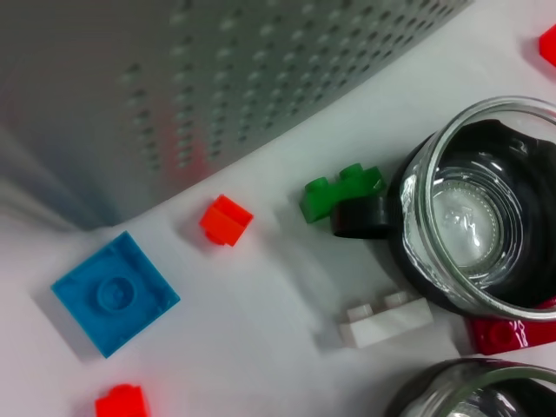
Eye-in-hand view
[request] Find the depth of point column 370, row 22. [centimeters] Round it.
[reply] 14 centimeters
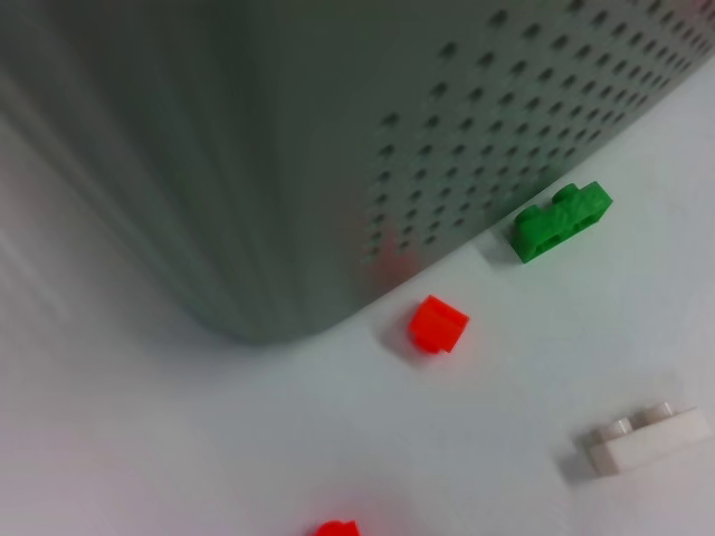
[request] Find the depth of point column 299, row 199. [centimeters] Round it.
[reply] 12 centimeters
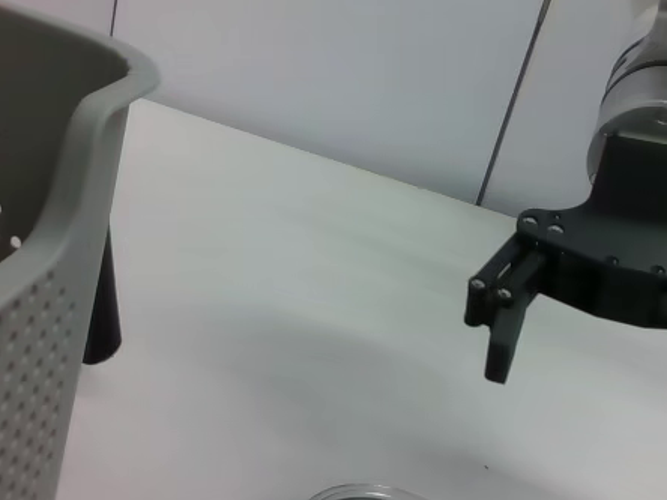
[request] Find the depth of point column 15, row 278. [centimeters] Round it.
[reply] 23 centimeters
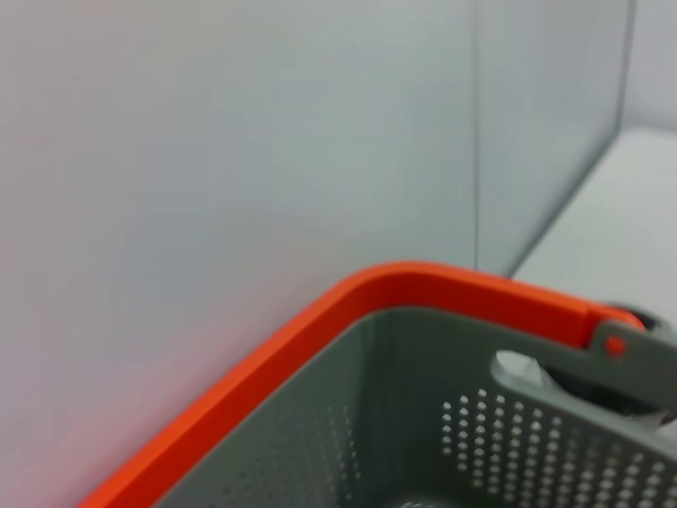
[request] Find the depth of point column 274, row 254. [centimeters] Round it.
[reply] 32 centimeters
